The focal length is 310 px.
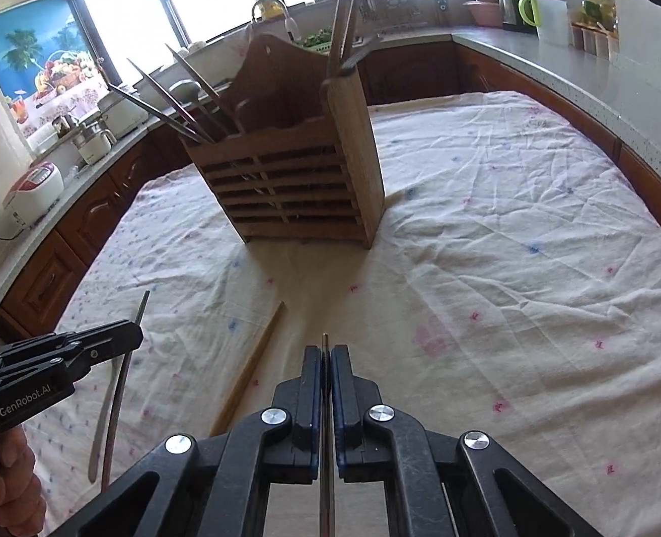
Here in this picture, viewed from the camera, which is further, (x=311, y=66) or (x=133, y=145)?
(x=133, y=145)

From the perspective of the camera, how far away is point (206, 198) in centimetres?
42.5

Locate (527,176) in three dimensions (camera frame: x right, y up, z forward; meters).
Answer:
(0.203, 0.096, 0.262)

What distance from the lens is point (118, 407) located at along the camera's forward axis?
8.18 inches

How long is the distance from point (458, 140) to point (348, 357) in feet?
1.102

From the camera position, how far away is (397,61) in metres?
0.957

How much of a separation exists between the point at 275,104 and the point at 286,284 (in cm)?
15.0

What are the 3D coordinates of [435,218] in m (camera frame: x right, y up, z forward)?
(0.091, 0.043, 0.257)

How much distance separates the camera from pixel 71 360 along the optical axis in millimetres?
115

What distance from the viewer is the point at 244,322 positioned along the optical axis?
0.239m

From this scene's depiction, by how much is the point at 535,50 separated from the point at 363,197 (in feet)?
2.356

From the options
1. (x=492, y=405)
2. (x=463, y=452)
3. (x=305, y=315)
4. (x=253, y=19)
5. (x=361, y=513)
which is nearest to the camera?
(x=463, y=452)

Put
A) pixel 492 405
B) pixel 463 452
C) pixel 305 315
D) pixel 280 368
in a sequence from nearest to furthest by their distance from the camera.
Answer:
pixel 463 452, pixel 492 405, pixel 280 368, pixel 305 315

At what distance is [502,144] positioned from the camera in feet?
1.024

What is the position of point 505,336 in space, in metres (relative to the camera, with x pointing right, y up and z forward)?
(0.110, -0.042, 0.169)

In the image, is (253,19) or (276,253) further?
(253,19)

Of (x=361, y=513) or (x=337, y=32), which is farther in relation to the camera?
(x=337, y=32)

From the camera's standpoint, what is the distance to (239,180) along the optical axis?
0.254 meters

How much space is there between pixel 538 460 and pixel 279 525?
0.478 ft

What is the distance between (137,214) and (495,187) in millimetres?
568

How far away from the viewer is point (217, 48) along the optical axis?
1376mm

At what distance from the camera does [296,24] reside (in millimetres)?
1253

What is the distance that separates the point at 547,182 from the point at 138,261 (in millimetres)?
502
